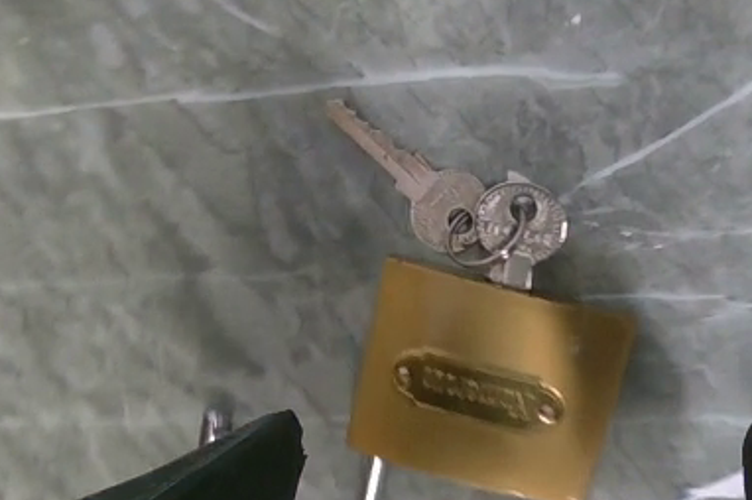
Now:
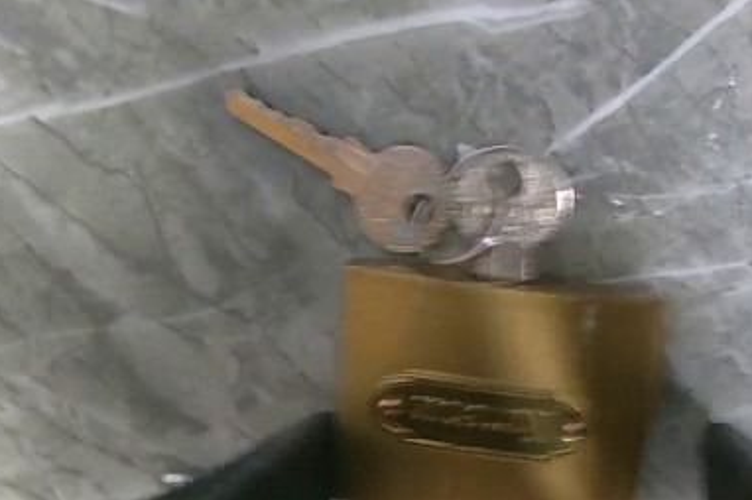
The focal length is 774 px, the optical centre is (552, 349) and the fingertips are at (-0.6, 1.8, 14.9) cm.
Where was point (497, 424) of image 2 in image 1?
[492, 400]
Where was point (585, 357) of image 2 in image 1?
[569, 355]
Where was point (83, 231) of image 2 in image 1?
[194, 195]
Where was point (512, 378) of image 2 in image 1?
[508, 364]
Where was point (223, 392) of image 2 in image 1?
[282, 343]
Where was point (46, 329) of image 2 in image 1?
[145, 271]
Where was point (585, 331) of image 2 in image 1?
[573, 334]
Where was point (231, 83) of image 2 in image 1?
[335, 96]
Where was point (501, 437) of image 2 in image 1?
[493, 412]
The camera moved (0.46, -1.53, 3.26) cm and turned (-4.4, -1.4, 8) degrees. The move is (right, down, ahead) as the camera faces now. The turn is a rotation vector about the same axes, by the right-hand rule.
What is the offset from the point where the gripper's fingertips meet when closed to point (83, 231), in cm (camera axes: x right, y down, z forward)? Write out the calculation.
Match in image 1: (194, 195)
Lens distortion: small
With the camera's turn undone = (194, 195) rotated by (4.4, 1.4, -8) degrees = (189, 185)
Shift in x = 189 − 83 = 106 px
Pixels from centre = 189 − 552 = -363 px
Depth = (focal length × move right − pixels from centre × move ahead) / shift = (774 × 0.46 − (-363) × 3.26) / 106 = (356.04 − (-1183.38)) / 106 = 1539.42 / 106 = 14.5 cm
Right of the camera = (x − centre x) × depth / focal length = (83 − 552) × 14.5 / 774 = -8.8 cm
Down from the camera = (y − centre y) × depth / focal length = (231 − 349) × 14.5 / 774 = -2.2 cm
Offset = (right, down, depth) − fingertips = (-8.8, -2.2, 14.5) − (-0.6, 1.8, 14.9) = (-8.2, -4.0, -0.4) cm
Between the fingers? no
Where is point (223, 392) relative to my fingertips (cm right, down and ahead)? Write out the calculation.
Match in image 1: (282, 343)
Lens distortion: small
With the camera's turn undone = (282, 343) rotated by (4.4, 1.4, -8) degrees = (300, 320)
Shift in x = 300 − 223 = 77 px
Pixels from centre = 300 − 552 = -252 px
Depth = (focal length × move right − pixels from centre × move ahead) / shift = (774 × 0.46 − (-252) × 3.26) / 77 = (356.04 − (-821.52)) / 77 = 1177.56 / 77 = 15.3 cm
Right of the camera = (x − centre x) × depth / focal length = (223 − 552) × 15.3 / 774 = -6.5 cm
Down from the camera = (y − centre y) × depth / focal length = (392 − 349) × 15.3 / 774 = 0.8 cm
Offset = (right, down, depth) − fingertips = (-6.5, 0.8, 15.3) − (-0.6, 1.8, 14.9) = (-5.9, -1.0, 0.4) cm
Between the fingers? no
